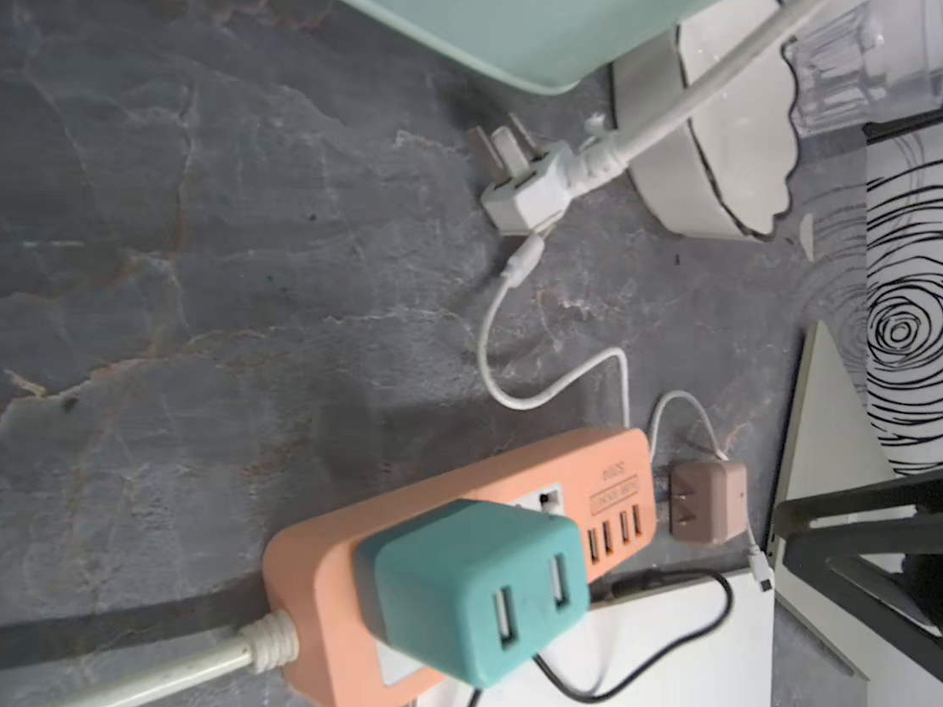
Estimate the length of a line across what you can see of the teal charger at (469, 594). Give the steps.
True size ≈ 5.5 cm
Endpoints: (375, 635), (582, 547)
Size in the image = √((582 - 375)² + (635 - 547)²) = 225 px
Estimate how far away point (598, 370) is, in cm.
27.4
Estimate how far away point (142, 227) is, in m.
0.142
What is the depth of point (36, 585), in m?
0.127
